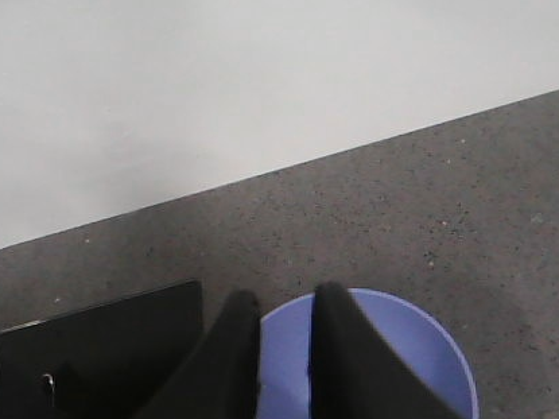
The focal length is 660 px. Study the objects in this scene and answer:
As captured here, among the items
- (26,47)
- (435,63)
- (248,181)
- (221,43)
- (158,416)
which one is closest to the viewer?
(158,416)

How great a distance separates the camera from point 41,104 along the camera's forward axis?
0.522 meters

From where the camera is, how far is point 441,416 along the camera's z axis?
0.246 ft

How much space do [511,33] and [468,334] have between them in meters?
0.255

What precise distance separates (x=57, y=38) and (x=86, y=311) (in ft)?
0.715

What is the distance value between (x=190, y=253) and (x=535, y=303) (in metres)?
0.275

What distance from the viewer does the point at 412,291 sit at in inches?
19.27

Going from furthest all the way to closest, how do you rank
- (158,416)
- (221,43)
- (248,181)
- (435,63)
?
1. (248,181)
2. (435,63)
3. (221,43)
4. (158,416)

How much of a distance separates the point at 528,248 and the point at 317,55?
0.225 metres

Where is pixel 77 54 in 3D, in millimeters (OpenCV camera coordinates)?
(-154, -118, 499)

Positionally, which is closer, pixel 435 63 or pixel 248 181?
pixel 435 63

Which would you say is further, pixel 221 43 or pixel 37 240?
pixel 37 240

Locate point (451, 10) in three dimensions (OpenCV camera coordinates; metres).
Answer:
(0.139, -0.160, 0.519)

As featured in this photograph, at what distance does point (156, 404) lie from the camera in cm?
7.9

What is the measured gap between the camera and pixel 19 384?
0.381 metres

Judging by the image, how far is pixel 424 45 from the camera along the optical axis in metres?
0.541

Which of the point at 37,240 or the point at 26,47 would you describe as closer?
the point at 26,47

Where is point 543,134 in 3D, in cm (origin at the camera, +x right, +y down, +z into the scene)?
(22.6, -6.5, 56.0)

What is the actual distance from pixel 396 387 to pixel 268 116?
50.9 centimetres

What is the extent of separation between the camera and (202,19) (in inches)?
19.72

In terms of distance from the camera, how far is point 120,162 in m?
0.581

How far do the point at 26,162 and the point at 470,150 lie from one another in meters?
0.379

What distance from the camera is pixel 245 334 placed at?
0.312ft
